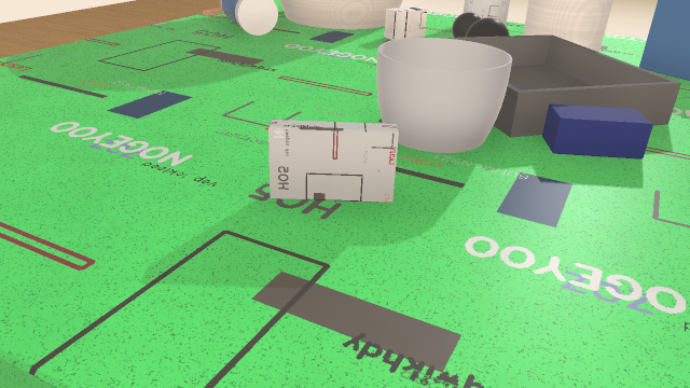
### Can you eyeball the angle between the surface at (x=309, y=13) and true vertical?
22°

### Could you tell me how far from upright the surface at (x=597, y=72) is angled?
0°

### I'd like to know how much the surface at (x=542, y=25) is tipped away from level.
89°

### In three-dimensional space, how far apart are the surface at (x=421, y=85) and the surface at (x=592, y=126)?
5.4 in

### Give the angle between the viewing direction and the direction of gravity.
62°

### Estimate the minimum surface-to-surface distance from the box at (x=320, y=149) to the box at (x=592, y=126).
5.9 in

